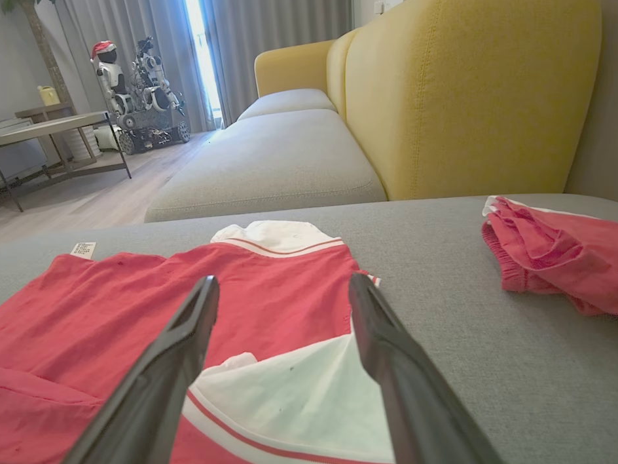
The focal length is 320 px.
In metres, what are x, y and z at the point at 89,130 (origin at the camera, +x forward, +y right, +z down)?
(3.112, -2.205, -1.031)

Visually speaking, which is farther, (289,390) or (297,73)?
(297,73)

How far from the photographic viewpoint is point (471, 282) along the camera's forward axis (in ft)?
0.995

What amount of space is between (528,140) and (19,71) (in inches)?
145.37

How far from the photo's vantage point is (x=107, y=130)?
10.765ft

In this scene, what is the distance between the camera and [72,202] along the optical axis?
194.8 centimetres

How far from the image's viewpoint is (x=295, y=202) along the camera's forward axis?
27.14 inches

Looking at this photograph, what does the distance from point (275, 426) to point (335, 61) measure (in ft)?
6.675

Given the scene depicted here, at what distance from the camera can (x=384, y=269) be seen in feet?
1.079

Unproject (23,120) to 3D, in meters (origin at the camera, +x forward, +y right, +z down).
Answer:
(2.362, -2.239, -0.890)

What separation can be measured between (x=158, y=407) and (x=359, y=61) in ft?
4.082

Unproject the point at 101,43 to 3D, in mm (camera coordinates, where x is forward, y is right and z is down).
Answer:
(3172, -2094, -1908)

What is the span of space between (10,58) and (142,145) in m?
1.211

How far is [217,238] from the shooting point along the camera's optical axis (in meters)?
0.386

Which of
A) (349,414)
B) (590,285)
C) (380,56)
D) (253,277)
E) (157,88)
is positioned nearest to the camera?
(349,414)

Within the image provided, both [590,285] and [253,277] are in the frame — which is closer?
[590,285]

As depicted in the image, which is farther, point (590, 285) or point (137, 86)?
point (137, 86)

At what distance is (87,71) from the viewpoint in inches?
133.79

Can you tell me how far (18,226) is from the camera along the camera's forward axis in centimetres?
168.7

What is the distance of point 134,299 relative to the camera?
30.6cm

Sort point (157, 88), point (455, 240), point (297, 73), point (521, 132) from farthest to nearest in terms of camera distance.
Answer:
point (157, 88)
point (297, 73)
point (521, 132)
point (455, 240)

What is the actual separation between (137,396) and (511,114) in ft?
2.208

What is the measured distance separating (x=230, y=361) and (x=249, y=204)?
1.670 feet
